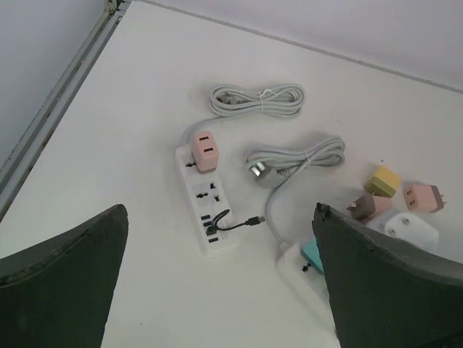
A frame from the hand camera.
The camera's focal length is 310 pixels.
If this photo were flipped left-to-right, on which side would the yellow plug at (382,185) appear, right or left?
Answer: left
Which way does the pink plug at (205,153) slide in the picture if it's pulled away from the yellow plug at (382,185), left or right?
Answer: left
